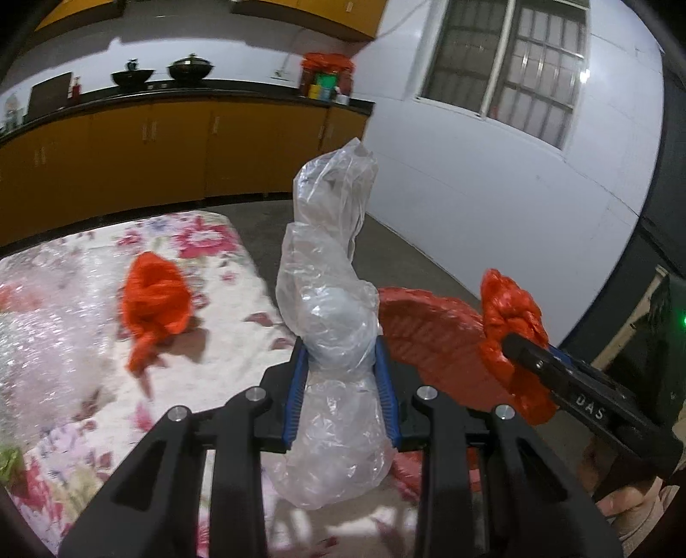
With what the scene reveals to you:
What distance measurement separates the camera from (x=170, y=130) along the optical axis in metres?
1.068

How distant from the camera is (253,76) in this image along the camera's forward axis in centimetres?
153.5

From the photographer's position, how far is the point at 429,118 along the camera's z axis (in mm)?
1418

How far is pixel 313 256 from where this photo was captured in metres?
0.128

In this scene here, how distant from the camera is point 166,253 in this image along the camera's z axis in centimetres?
32.1

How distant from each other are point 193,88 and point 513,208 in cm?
198.4

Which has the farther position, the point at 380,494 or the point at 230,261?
the point at 230,261

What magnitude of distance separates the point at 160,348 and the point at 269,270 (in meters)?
1.011

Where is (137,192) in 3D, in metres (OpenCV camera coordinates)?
(-1.205, -0.517, 1.144)

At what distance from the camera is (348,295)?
0.118 metres

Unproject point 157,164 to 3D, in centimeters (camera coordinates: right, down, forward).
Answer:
(-106.2, -66.9, 113.8)

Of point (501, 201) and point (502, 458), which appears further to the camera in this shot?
point (501, 201)

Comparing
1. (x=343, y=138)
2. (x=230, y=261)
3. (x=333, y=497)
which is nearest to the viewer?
(x=333, y=497)

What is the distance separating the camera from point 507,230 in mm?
1214

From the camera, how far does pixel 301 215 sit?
138 millimetres

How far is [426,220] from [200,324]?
1615 millimetres

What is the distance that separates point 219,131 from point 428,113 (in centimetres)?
132.3

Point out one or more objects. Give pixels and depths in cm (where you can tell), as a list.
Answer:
- crumpled clear plastic bag (332, 301)
- basket (429, 339): 41.0 cm
- floral table (223, 275): 31.7 cm
